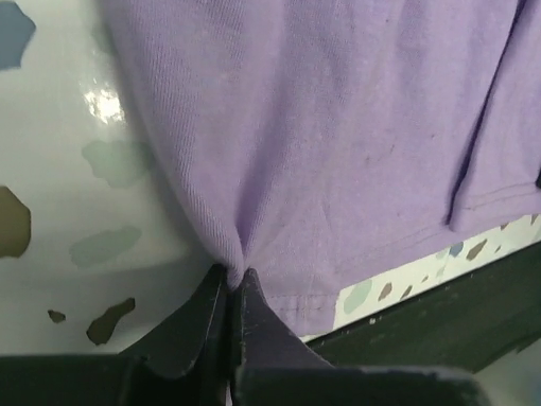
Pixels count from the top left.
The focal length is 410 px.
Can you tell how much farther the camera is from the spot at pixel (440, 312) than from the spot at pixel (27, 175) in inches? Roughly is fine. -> 6 inches
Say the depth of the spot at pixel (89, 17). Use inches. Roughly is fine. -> 4 inches
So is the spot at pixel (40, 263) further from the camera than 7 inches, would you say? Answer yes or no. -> no
